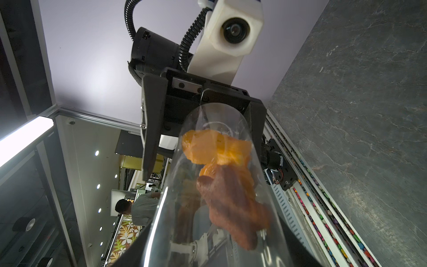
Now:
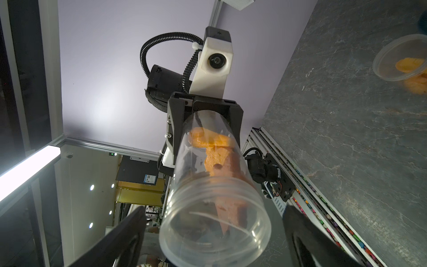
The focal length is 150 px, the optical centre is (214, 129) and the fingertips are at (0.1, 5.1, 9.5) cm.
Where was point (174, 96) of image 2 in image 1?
[165, 73]
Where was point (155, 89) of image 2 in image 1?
[142, 62]
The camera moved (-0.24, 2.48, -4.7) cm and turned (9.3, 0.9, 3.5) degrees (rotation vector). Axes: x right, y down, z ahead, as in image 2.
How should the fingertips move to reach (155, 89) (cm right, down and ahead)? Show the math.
In image 1: (142, 62)
Lens distortion: small
With the camera's turn undone = (142, 62) rotated by (-9.3, -0.9, -3.5) degrees = (140, 93)
Shift in x = 140 - 155 = -15 px
Pixels from centre = 140 - 214 = -74 px
Depth = (focal length * move right - pixels from centre * move ahead) / shift = (150 * (-0.24) - (-74) * (-4.7)) / (-15) = (-36 - 347.8) / (-15) = -383.8 / (-15) = 25.6 cm
Right of the camera: about -10.1 cm
Down from the camera: about -6.5 cm
From the fingertips = (right, down, depth) - fingertips = (-10.1, -6.5, 25.6) - (0.1, 5.1, 9.5) = (-10.2, -11.6, 16.1) cm
If I closed now, would that point be between the fingertips? no
